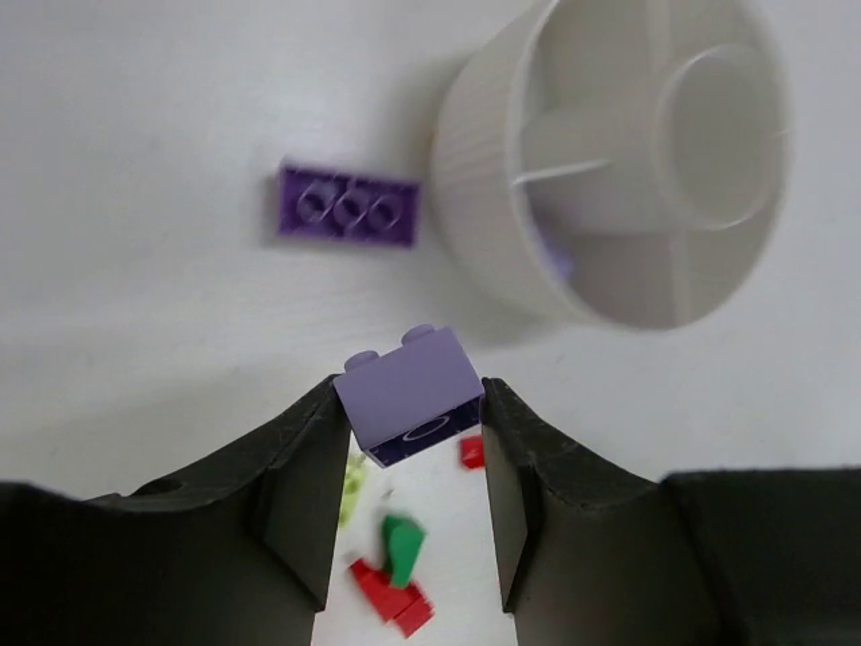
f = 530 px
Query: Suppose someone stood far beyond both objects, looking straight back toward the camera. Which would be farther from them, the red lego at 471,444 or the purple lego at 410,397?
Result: The purple lego.
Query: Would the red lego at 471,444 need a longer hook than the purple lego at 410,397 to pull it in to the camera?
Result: Yes.
